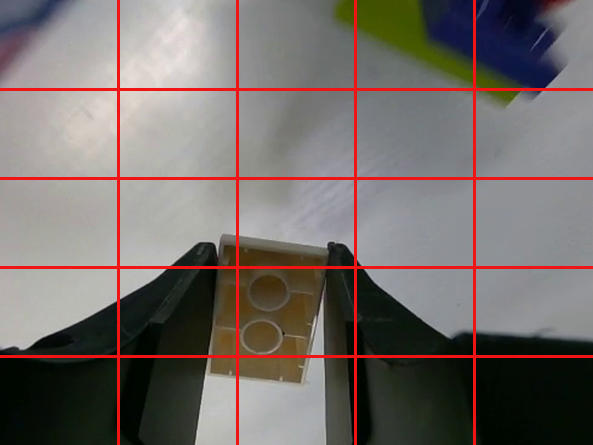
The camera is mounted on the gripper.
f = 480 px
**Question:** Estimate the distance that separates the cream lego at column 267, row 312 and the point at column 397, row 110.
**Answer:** 88 mm

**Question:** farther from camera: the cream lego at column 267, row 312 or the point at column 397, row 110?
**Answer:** the point at column 397, row 110

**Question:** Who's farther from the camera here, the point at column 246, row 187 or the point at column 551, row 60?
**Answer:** the point at column 246, row 187

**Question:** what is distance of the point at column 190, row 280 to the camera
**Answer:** 111 mm

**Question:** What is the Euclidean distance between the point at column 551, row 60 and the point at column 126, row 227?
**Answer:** 163 mm

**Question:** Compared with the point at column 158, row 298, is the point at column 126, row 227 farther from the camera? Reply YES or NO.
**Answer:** YES

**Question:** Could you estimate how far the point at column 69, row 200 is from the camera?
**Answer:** 190 mm

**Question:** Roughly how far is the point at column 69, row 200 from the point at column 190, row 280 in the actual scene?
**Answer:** 107 mm

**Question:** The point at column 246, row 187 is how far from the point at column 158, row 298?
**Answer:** 98 mm

